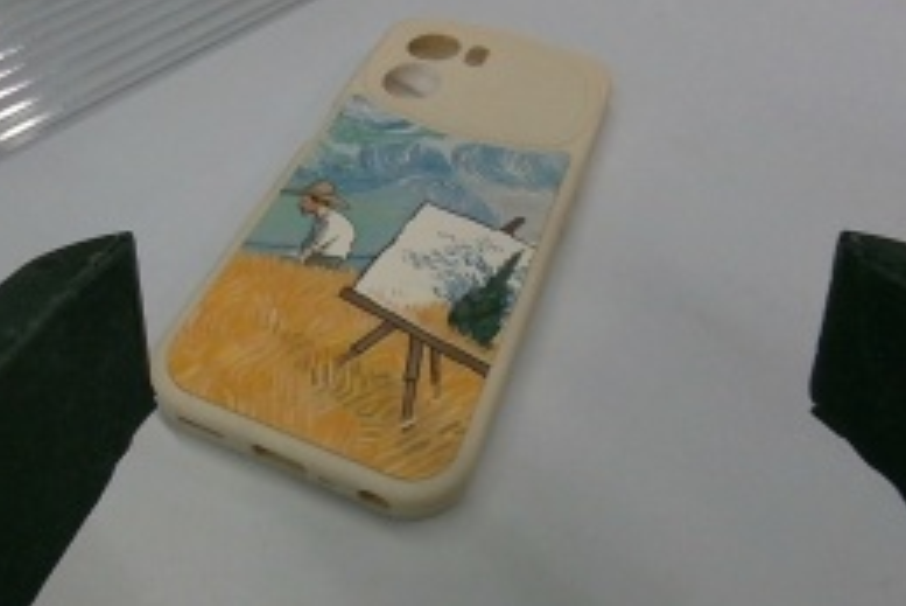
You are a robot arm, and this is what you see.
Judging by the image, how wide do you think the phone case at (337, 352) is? roughly 7.8 cm
